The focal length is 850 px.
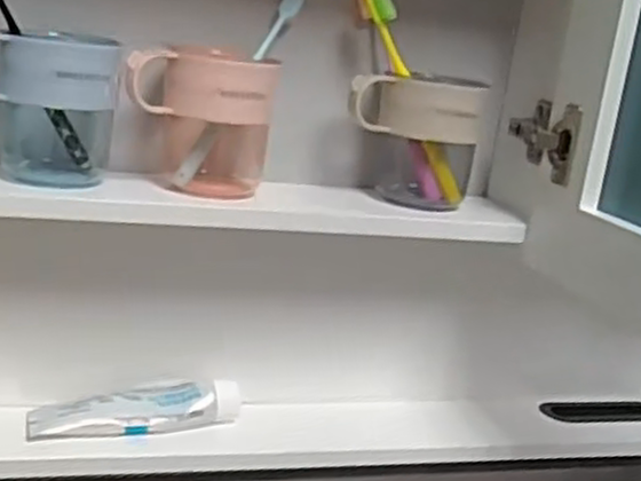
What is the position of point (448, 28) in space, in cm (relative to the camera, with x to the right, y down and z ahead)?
(10.8, -18.2, 72.8)

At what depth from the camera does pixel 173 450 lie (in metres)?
0.67

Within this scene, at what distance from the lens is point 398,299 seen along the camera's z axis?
863mm

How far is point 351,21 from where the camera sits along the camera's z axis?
0.70m

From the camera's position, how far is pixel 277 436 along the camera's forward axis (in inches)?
28.11

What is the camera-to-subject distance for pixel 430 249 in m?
0.84

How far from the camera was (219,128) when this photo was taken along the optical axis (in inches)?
24.93

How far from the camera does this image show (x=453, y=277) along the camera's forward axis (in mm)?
827

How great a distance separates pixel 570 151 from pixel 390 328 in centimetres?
30.8

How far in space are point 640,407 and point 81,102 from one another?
59.6 centimetres

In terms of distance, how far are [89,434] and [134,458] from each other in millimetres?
39

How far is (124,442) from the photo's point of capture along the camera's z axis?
65.1 cm

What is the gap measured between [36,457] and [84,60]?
0.30 m

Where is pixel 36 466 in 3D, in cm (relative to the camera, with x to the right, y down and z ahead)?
(-21.4, 16.9, 62.8)

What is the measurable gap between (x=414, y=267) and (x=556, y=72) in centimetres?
25.9

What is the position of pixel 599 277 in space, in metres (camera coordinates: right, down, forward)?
(0.191, 0.025, 0.595)

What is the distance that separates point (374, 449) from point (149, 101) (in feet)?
1.15

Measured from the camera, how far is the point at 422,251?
0.84 meters
